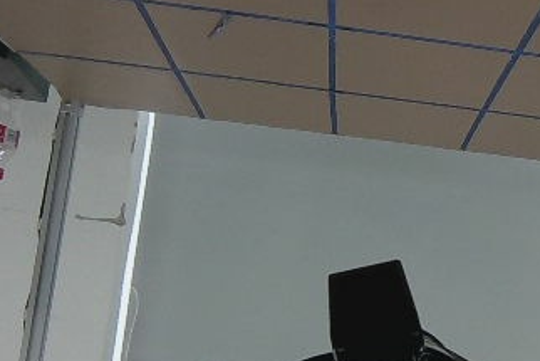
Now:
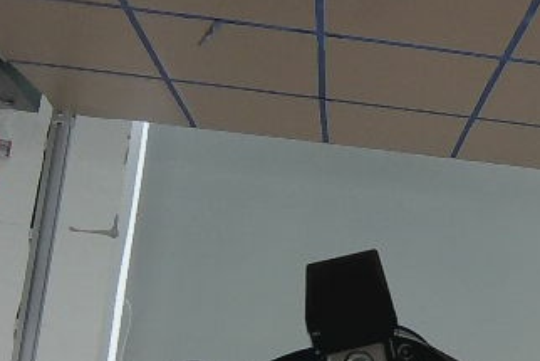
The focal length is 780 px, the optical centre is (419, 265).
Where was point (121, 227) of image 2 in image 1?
[128, 215]
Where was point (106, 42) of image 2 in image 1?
[115, 34]
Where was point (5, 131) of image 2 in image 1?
[14, 121]
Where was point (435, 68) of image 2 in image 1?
[446, 61]
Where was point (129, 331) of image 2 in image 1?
[137, 319]
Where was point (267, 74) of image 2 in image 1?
[277, 66]
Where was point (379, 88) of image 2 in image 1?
[390, 80]
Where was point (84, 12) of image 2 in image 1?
[94, 4]
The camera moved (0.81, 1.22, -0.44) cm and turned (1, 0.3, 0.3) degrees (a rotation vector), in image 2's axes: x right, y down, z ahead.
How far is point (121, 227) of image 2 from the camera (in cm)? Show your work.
In image 1: (128, 215)
Lens distortion: small
With the camera's turn undone = (128, 215) rotated by (-1, -0.3, -0.3) degrees = (123, 230)
Parallax in y = 230 - 227 = 3 px, too small to triangulate
Estimated depth: about 250.4 cm
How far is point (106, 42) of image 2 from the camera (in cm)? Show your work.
In image 1: (115, 34)
Lens distortion: small
With the camera's turn undone = (115, 34) rotated by (-1, -0.3, -0.3) degrees = (111, 50)
Parallax in y = 50 - 42 = 8 px, too small to triangulate
Estimated depth: about 106.9 cm
